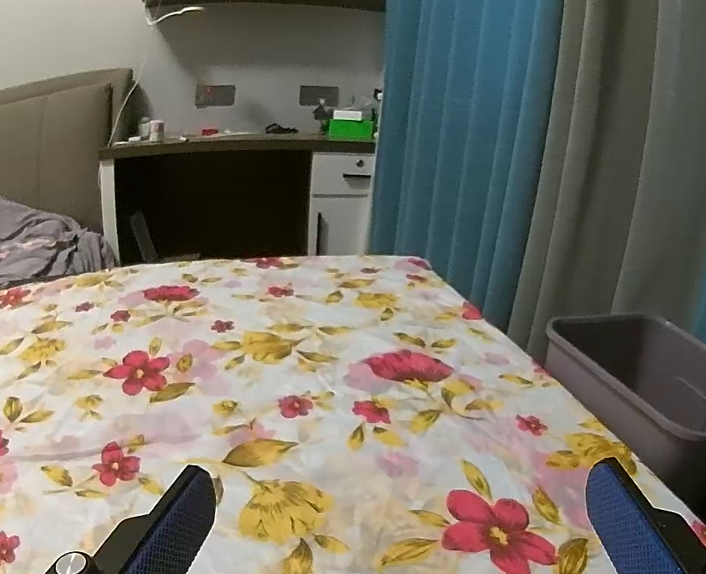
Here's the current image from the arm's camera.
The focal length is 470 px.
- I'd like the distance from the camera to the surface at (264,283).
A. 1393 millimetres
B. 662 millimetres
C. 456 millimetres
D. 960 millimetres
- B.
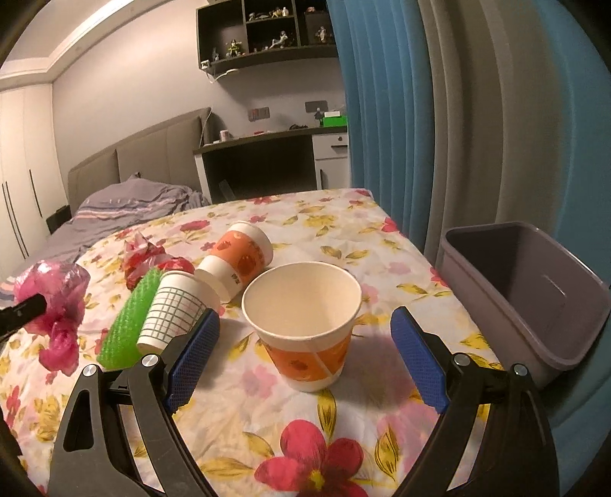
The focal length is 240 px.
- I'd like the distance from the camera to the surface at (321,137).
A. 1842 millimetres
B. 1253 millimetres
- B.
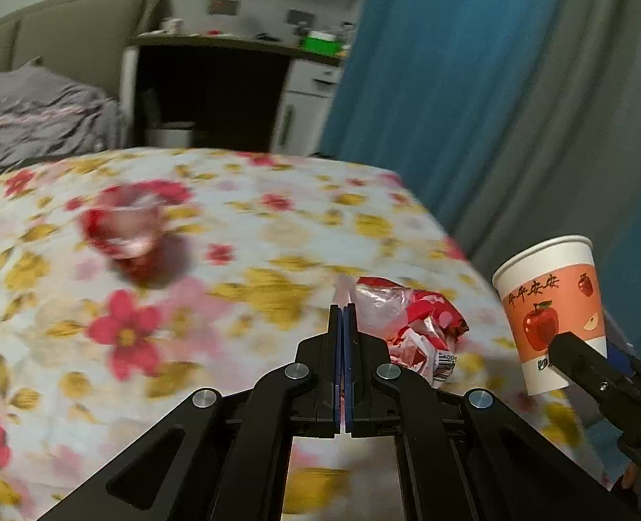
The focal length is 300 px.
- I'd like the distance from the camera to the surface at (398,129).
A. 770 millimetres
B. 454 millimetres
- A.
